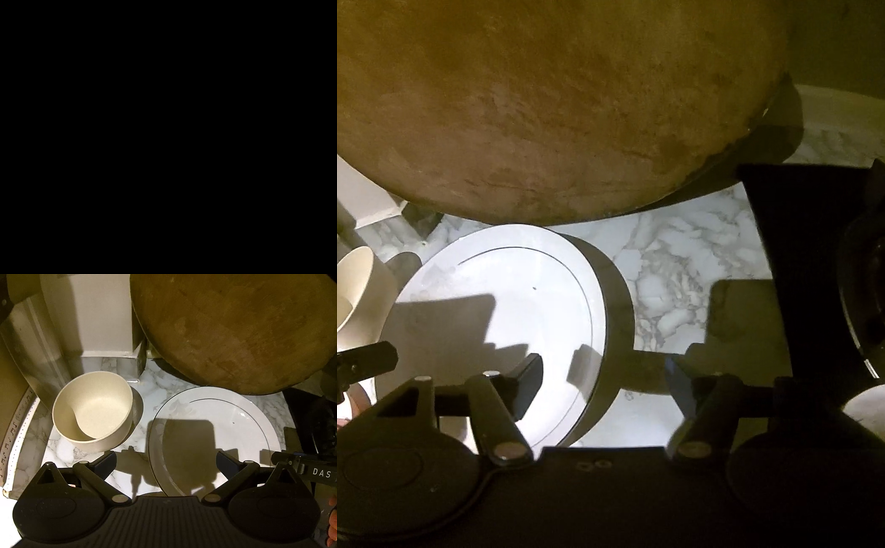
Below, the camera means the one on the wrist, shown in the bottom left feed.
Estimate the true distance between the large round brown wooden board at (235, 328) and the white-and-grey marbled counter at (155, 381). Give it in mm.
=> ~163 mm
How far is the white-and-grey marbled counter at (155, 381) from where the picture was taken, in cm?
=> ~28.0 cm
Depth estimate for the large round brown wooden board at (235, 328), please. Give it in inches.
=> ~6.9 in
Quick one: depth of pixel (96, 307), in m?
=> ~0.163 m
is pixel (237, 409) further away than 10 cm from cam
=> Yes
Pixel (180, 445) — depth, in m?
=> ~0.216 m
